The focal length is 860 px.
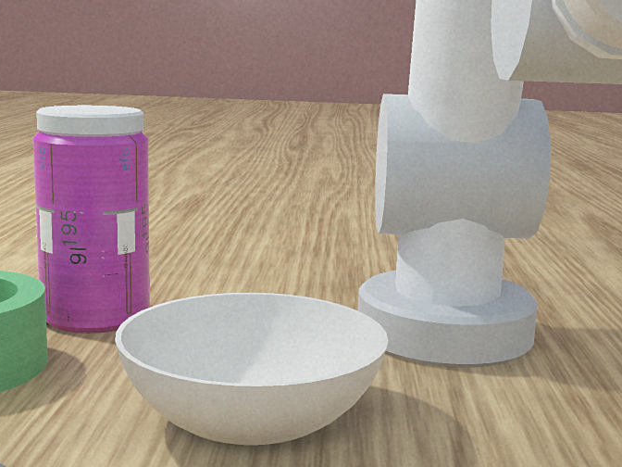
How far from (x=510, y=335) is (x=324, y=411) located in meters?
0.19

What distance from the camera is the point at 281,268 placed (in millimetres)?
788

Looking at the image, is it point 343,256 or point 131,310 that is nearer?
point 131,310

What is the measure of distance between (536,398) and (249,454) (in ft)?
0.61

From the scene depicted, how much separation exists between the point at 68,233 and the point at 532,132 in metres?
0.32

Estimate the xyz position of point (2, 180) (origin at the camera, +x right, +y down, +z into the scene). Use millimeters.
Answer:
(-426, -73, 1183)

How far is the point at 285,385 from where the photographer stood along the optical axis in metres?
0.40

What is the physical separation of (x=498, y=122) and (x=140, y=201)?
250 millimetres

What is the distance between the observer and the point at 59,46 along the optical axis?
2.73 meters

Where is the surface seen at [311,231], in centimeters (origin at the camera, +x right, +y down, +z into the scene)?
(0.1, -0.3, 94.0)

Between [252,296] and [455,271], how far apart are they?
139 millimetres

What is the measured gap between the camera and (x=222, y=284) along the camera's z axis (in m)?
0.73

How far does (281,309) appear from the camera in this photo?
53.5 cm

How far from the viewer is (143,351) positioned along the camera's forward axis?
485 millimetres

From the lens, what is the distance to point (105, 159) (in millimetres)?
574

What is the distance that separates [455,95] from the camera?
21.02 inches

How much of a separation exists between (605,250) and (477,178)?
1.340 feet

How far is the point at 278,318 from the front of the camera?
535 millimetres

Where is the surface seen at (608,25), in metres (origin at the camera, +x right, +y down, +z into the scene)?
(0.109, -0.076, 0.314)
